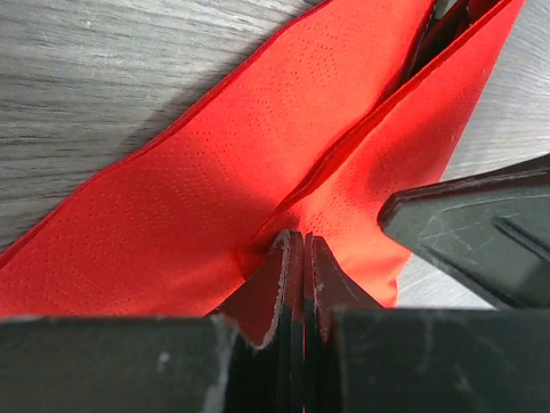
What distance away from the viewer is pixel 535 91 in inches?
10.03

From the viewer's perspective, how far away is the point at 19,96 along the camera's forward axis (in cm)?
7.9

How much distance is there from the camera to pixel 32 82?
0.258ft

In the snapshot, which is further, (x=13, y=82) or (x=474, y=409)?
(x=13, y=82)

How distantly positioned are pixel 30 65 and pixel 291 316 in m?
0.061

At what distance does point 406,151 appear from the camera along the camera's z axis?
0.536 ft

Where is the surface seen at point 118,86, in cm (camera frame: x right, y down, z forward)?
(-3.0, -2.4, 8.9)

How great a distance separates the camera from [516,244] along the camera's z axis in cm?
14.5

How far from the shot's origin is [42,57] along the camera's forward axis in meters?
0.078

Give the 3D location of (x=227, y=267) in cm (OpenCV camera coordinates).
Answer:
(-1.4, 1.8, 13.7)

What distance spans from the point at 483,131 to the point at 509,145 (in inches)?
2.22

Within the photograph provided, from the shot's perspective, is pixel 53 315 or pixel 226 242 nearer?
pixel 53 315

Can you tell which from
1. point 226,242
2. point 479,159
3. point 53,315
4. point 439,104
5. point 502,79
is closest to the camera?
point 53,315

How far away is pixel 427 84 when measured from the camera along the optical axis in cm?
15.0

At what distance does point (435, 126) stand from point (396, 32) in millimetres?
48

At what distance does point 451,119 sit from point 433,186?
38 mm

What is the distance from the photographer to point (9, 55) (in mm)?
74

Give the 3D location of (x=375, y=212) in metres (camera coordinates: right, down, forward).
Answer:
(0.039, 0.002, 0.171)

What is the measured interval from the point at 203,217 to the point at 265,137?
0.087ft

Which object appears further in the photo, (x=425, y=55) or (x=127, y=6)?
(x=425, y=55)

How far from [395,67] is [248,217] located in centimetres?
6.7

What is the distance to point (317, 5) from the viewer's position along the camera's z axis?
11.1 cm

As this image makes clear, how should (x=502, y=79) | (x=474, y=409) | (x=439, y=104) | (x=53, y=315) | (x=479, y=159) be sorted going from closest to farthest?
(x=474, y=409)
(x=53, y=315)
(x=439, y=104)
(x=502, y=79)
(x=479, y=159)
